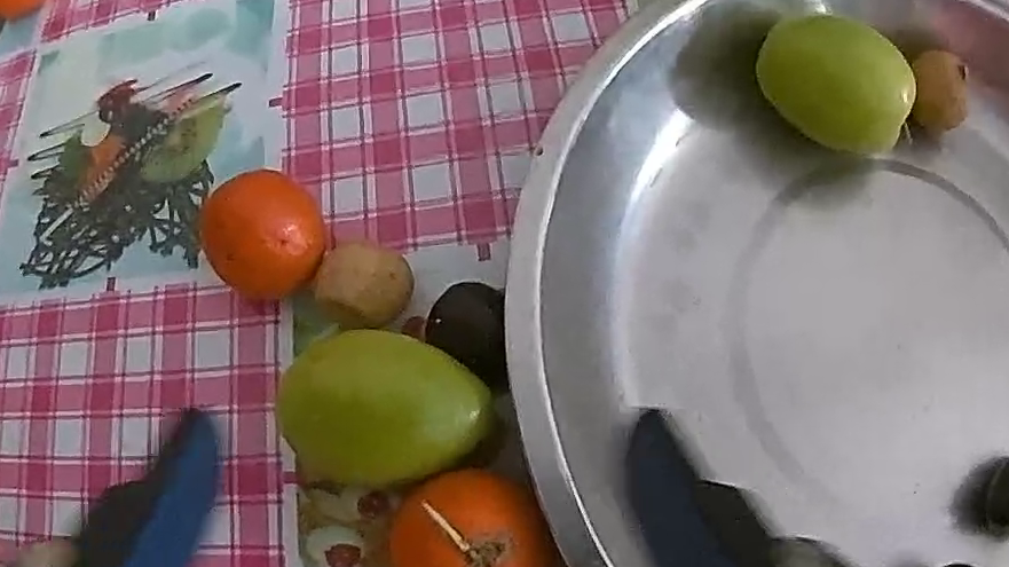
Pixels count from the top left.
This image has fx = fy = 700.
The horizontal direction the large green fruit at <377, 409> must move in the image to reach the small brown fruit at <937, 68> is right.
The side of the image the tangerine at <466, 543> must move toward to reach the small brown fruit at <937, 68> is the right.
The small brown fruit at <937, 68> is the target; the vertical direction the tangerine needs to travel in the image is up.
